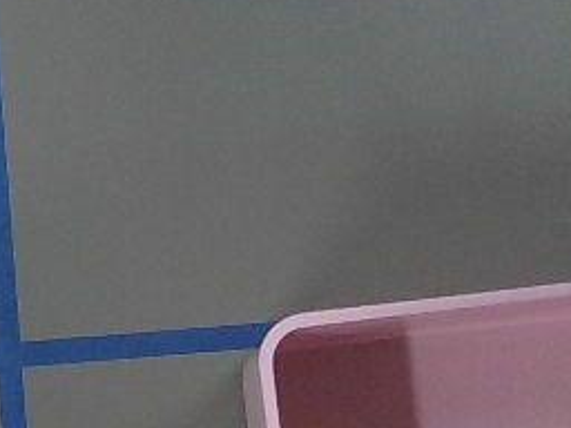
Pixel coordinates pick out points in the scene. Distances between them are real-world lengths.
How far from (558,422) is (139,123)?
0.207 m

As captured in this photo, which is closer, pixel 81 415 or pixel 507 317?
pixel 81 415

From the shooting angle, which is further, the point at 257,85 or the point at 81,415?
the point at 257,85

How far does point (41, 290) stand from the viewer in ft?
1.319

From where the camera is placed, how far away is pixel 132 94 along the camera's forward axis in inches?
16.56

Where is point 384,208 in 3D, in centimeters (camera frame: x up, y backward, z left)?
(0.2, -43.3, -4.0)

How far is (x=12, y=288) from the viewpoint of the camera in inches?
15.75

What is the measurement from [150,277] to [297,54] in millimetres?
110

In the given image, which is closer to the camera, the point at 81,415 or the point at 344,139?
the point at 81,415

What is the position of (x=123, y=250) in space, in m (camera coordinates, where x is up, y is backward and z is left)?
(-0.014, -0.411, 0.064)

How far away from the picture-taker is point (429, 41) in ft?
1.466

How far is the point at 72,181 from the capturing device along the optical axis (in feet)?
1.348

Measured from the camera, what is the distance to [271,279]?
0.420 metres

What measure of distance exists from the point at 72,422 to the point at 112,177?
0.326ft

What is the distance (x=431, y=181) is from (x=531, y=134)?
0.047 m

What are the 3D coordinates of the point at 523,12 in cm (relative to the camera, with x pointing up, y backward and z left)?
(8.3, -45.6, -9.7)

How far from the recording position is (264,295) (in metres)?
0.418

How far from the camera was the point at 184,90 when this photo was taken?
1.394ft

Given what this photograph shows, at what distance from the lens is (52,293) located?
403 millimetres

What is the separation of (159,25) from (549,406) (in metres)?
0.220

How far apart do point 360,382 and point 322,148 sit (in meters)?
0.096
